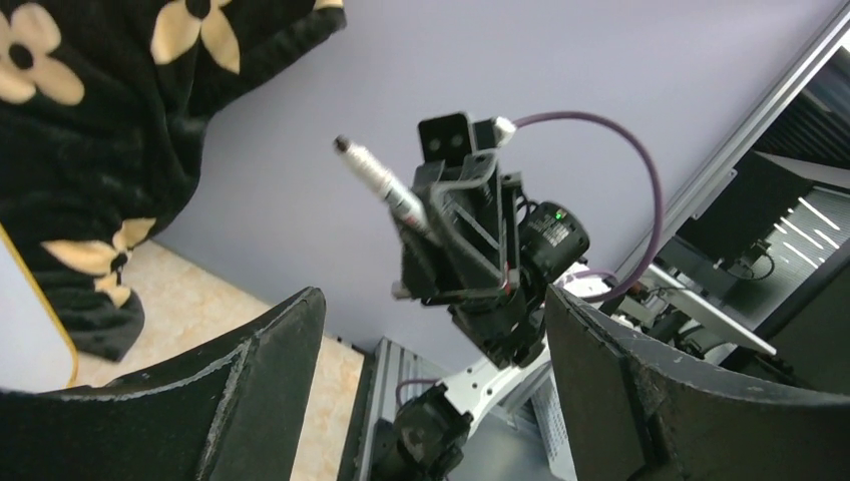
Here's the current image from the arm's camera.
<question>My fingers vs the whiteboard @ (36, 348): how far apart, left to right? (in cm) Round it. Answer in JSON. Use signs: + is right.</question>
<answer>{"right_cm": -35}</answer>
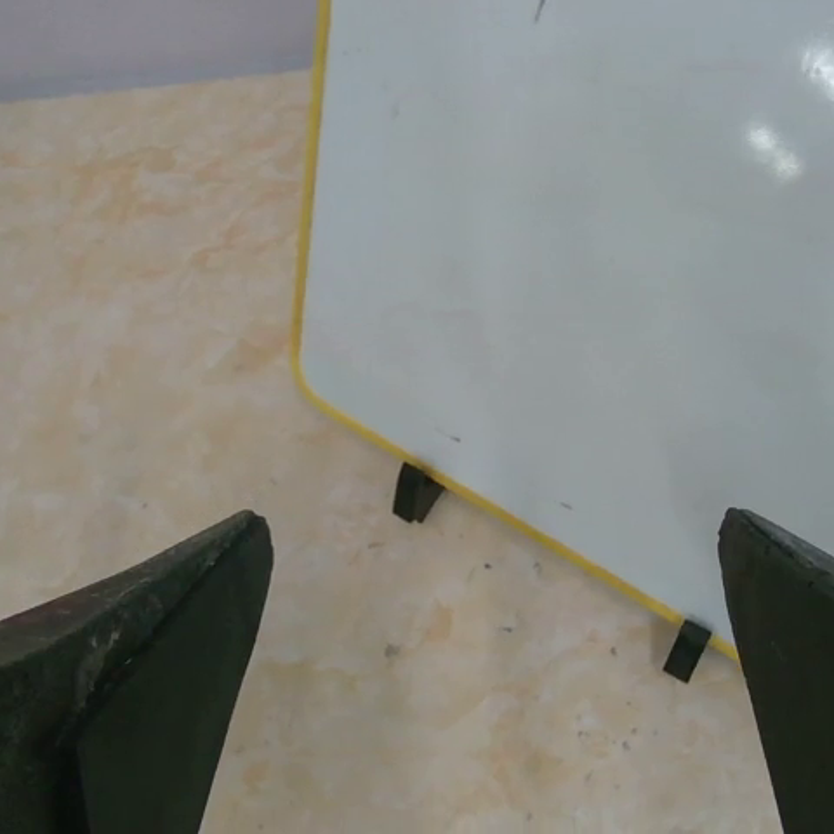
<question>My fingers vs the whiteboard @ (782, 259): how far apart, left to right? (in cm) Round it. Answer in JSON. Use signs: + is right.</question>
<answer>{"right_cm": 10}</answer>
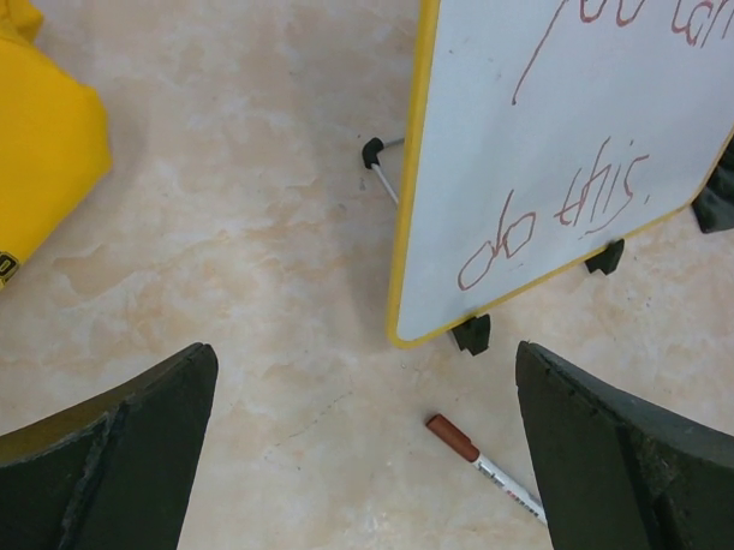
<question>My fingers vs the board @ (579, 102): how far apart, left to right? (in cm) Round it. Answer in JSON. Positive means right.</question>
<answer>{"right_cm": 12}</answer>
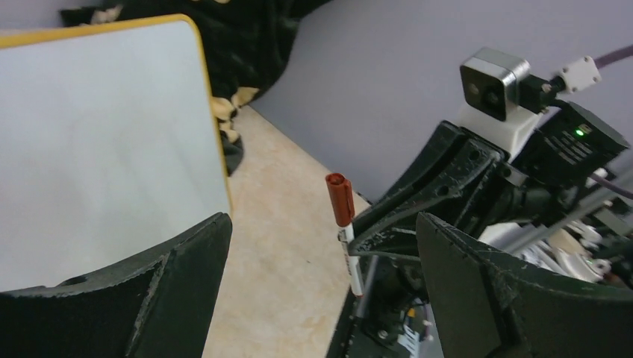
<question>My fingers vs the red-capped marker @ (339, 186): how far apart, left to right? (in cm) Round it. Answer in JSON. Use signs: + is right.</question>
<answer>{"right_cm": 1}</answer>
